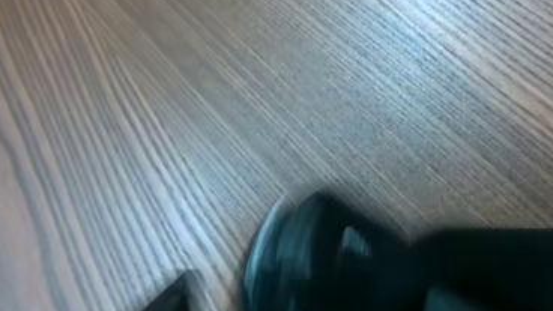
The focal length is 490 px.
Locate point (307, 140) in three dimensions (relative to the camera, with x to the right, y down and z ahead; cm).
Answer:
(1.4, -0.7, 21.3)

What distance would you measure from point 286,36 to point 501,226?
0.124 m

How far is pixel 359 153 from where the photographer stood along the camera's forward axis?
0.653 feet

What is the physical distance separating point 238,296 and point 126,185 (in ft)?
0.297

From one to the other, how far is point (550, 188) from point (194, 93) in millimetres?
168

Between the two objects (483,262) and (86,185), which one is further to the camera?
(86,185)

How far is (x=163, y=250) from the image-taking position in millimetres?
250

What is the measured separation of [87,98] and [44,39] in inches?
2.63

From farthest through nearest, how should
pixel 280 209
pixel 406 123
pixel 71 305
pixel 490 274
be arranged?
1. pixel 71 305
2. pixel 280 209
3. pixel 406 123
4. pixel 490 274

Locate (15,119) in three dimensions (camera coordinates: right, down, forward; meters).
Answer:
(-0.169, -0.024, 0.332)

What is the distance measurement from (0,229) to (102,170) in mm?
96

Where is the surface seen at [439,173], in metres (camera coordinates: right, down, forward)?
(0.062, 0.007, 0.181)

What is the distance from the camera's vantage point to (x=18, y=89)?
0.336 metres

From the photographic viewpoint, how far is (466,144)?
0.578 feet

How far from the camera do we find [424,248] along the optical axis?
0.586ft

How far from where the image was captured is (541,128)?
0.534 feet

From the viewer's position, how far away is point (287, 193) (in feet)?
0.707

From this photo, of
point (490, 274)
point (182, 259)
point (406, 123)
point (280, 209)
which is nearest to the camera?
point (490, 274)

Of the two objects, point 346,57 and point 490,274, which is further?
point 346,57

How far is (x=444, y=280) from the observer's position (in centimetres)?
16.9

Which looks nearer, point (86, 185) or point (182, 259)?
point (182, 259)

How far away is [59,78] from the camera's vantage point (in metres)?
0.313

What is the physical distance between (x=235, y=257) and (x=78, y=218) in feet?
0.362
